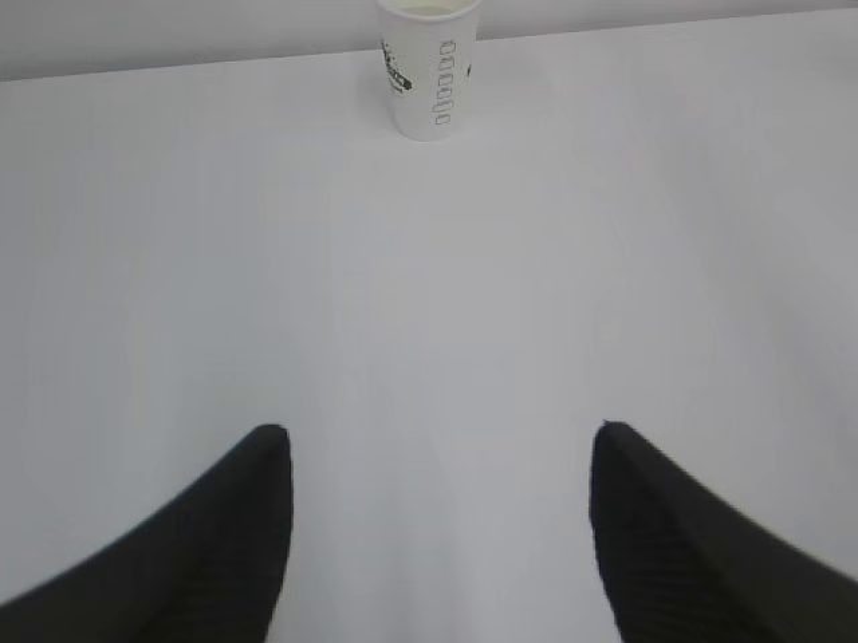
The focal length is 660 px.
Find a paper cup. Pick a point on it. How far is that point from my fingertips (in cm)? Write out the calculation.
Where the fingertips would meet: at (441, 473), depth ≈ 12.0 cm
Paper cup: at (429, 67), depth ≈ 48.8 cm
Forward = object depth − fingertip depth = 48.8 − 12.0 = 36.8 cm
Right of the fingertips ≈ -0.2 cm
Down from the fingertips ≈ -20.3 cm
Total distance = √(forward² + right² + down²) = √(36.8² + (-0.2)² + (-20.3)²) = 42.0 cm
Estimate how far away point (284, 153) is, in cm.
54.7
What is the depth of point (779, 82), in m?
0.593
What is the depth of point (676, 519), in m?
0.085
